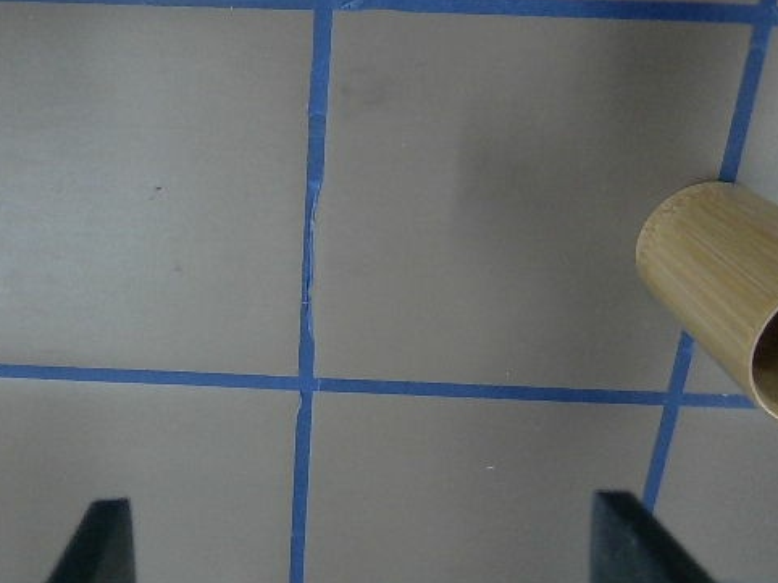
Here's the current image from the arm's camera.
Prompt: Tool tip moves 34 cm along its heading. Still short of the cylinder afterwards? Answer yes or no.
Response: No

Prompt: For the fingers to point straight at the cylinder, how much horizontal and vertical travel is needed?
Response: 19.6 cm to the right, then 3.1 cm up

